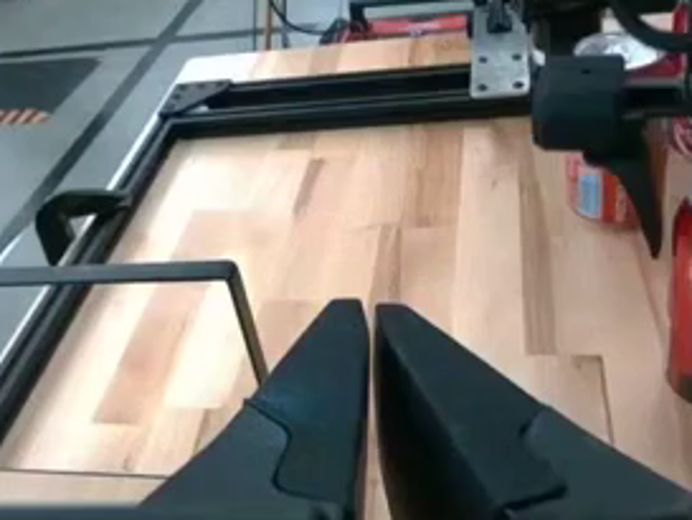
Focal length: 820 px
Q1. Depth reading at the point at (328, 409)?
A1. 0.074 meters

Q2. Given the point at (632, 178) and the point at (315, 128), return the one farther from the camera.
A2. The point at (315, 128)

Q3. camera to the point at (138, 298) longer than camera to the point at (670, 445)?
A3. Yes

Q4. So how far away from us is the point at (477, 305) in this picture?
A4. 0.538 meters

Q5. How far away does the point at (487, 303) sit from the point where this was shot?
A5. 0.539 meters

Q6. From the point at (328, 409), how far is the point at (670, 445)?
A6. 0.408 meters

